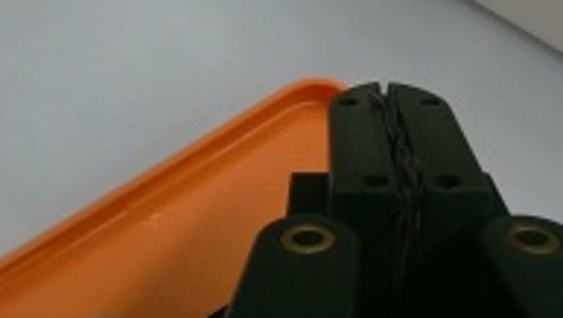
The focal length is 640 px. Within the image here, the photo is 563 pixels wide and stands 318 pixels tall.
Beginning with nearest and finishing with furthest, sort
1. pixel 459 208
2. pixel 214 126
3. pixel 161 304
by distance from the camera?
pixel 459 208 < pixel 161 304 < pixel 214 126

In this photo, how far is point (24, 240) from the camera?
0.161 m

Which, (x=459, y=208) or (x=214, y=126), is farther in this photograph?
(x=214, y=126)

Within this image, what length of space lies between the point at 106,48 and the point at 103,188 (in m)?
0.046

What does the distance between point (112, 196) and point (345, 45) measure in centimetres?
8.4

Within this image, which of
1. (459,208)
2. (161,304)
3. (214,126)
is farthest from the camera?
(214,126)

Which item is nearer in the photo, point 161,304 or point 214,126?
point 161,304

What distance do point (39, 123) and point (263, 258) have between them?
127mm

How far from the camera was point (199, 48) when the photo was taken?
0.192 m

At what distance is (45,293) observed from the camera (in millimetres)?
153

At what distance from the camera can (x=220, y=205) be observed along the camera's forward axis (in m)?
0.167

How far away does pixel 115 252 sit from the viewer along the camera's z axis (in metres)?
0.159

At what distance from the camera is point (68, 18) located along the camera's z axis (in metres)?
0.195

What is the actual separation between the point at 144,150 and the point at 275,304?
0.392 ft

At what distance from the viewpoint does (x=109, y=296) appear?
154mm

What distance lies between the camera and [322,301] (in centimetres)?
6.3

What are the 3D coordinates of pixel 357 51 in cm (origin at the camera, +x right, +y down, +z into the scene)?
(2.4, -3.4, 19.5)

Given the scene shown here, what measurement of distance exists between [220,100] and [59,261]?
60 mm

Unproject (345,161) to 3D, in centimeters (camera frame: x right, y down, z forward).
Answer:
(0.9, 0.0, 8.4)

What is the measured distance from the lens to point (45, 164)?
0.171m

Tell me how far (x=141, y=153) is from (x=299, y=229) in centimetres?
10.8

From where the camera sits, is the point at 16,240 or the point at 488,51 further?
the point at 488,51

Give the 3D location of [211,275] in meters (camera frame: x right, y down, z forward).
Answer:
(-0.017, 0.028, 0.158)
